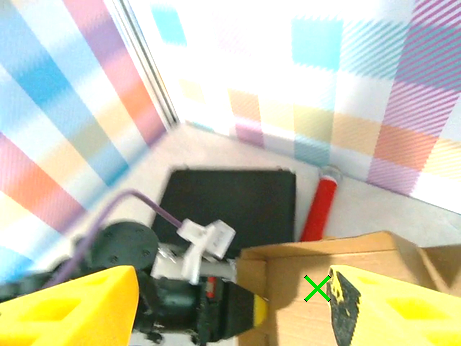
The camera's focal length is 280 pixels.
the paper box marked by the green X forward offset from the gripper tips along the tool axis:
151 mm
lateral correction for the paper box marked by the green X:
right
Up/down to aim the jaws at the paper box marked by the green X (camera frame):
down
